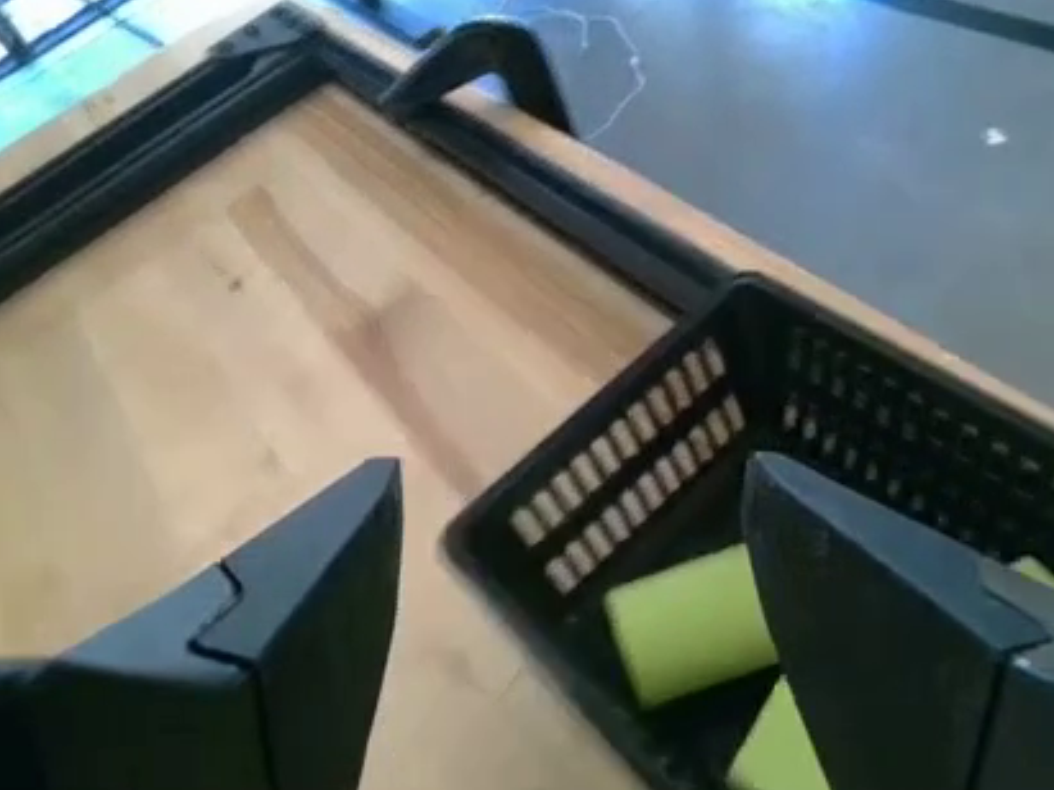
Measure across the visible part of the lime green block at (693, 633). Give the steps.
Real size ≈ 2.8 cm
Endpoints: (672, 570), (711, 684)
Size in the image = sqrt((711 - 672)^2 + (684 - 570)^2) = 120 px
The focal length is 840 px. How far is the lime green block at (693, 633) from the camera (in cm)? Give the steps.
Distance = focal length * real size / size in the image = 840 * 2.8 / 120 = 19.6 cm
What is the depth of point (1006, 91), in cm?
158.7
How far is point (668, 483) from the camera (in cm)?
24.3
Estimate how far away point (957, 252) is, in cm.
139.1
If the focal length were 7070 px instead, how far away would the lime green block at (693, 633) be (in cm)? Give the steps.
Distance = focal length * real size / size in the image = 7070 * 2.8 / 120 = 165.0 cm
